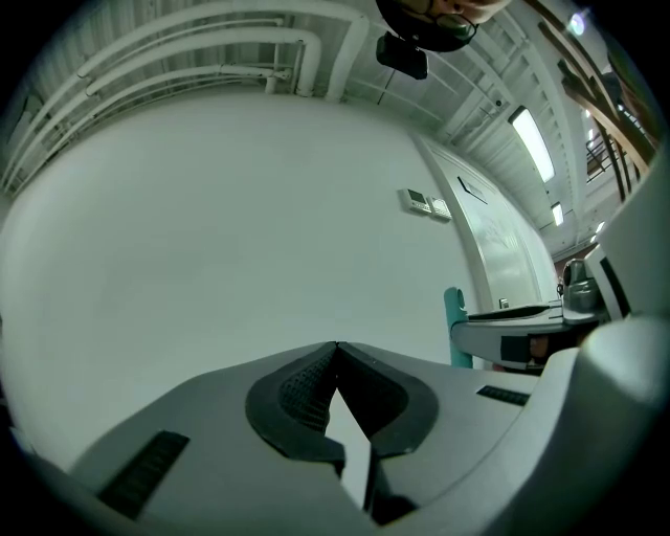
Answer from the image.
Q: Quick one: depth of the spot at pixel <217, 335>? Report lengths in cm. Use a full sentence.
A: The camera sees the spot at pixel <217, 335> at a depth of 20.8 cm.
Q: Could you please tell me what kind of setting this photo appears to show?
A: An indoor room with a white wall
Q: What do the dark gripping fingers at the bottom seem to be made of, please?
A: Black rubber or plastic
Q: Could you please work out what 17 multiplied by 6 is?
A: 102
Q: Say the depth of the spot at pixel <349, 162>. Report lengths in cm. Use a full sentence.
A: The z-distance from the camera to the spot at pixel <349, 162> is 44.4 cm.
Q: How distant is the spot seen at <452, 306> from the spot at pixel <217, 335>? Report lengths in cm. Use a full sentence.
A: The vector from the spot at pixel <217, 335> to the spot seen at <452, 306> has a length of 32.9 cm.
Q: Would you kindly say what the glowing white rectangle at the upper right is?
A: A ceiling light
